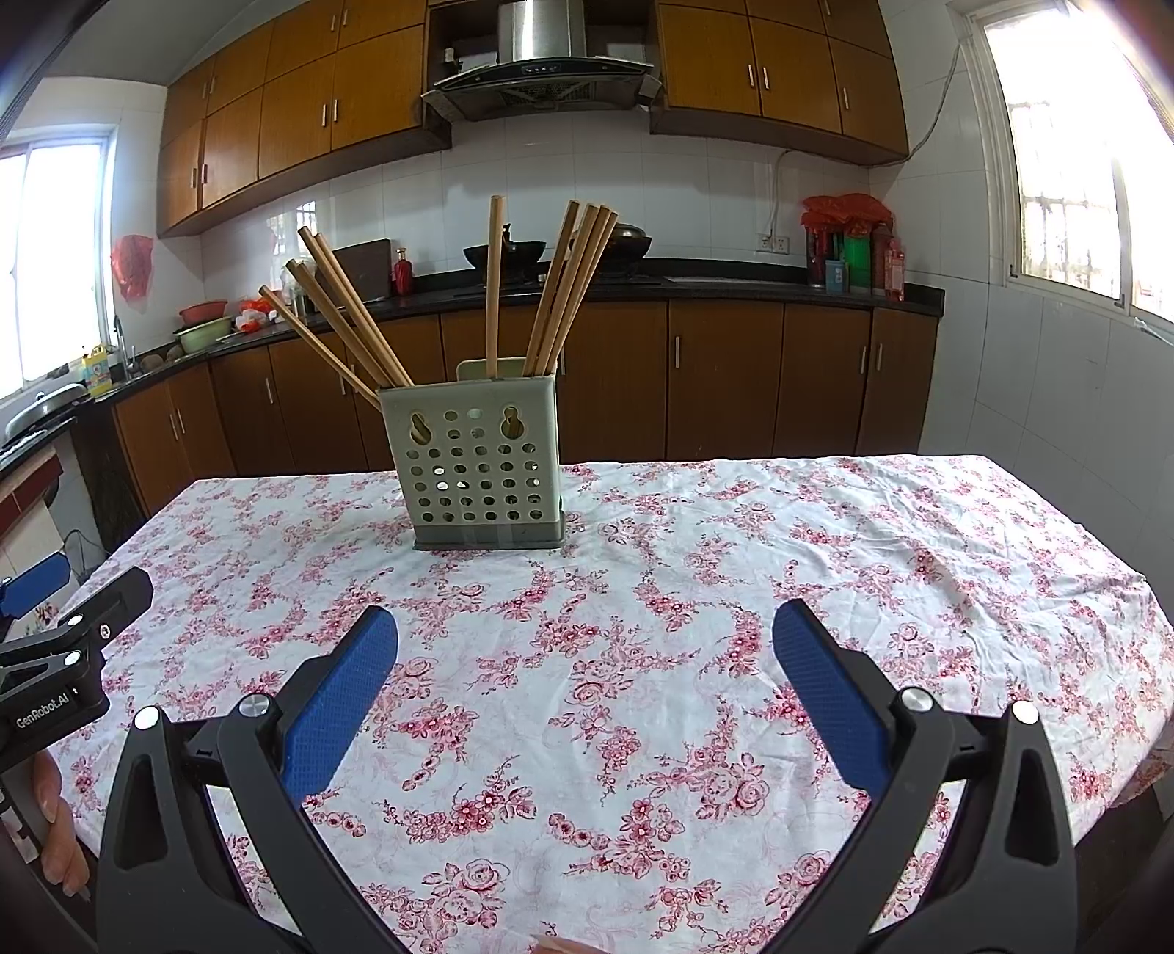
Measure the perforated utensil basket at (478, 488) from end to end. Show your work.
Physical size ≈ 15.2 cm
Endpoints: (465, 362), (476, 548)
Apparent size = sqrt((476 - 465)^2 + (548 - 362)^2) = 186 px
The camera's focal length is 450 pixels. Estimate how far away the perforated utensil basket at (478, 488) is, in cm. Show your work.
Distance from the camera = focal length * physical size / apparent size = 450 * 15.2 / 186 = 36.8 cm
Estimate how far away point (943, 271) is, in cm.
123.5
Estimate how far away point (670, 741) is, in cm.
20.0
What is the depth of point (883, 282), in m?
1.470
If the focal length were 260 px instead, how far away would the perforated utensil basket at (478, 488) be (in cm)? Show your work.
Distance from the camera = focal length * physical size / apparent size = 260 * 15.2 / 186 = 21.2 cm
